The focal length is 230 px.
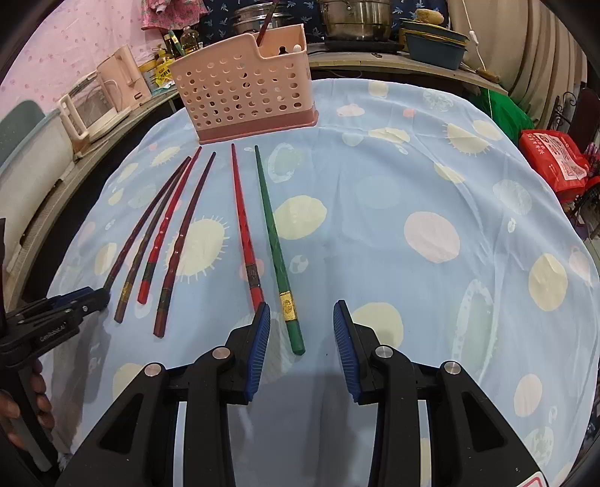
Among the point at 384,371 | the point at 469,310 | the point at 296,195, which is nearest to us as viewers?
the point at 384,371

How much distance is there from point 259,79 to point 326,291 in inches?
10.11

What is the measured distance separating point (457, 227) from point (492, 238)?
0.032 metres

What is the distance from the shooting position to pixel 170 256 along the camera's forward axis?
0.188 meters

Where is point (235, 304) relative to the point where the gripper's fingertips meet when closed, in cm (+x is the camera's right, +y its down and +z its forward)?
(-4.7, 0.0, 2.3)

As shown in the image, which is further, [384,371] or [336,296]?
[336,296]

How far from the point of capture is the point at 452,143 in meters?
0.211

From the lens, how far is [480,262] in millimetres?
133

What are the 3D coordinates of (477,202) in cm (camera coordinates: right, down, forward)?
(14.9, -4.2, 15.3)

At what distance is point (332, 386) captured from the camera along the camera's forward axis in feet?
0.371

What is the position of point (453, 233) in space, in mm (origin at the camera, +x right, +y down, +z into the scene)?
(117, -14, 151)

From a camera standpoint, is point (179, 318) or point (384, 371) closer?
point (384, 371)

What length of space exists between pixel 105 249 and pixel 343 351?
294mm

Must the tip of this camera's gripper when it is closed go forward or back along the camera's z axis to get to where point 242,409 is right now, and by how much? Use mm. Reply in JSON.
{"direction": "back", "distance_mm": 18}

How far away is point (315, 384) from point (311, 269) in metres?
0.075

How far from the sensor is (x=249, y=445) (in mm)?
97

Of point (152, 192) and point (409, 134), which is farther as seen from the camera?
point (152, 192)

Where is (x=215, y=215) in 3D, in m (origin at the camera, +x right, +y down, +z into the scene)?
(-0.081, -0.035, 0.206)

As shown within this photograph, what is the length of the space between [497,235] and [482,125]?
0.748 ft

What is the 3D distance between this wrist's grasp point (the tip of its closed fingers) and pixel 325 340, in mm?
20

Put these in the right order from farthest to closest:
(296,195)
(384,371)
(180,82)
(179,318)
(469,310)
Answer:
(180,82) → (296,195) → (179,318) → (469,310) → (384,371)

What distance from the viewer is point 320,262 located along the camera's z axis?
159 mm

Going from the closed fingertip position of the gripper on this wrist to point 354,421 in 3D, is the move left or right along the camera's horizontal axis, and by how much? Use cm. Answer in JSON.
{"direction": "right", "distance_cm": 2.8}

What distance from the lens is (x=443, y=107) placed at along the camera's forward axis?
0.842 ft

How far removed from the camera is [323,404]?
0.353ft

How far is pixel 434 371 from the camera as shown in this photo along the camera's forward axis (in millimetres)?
69

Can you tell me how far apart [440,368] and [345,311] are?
5.2 centimetres
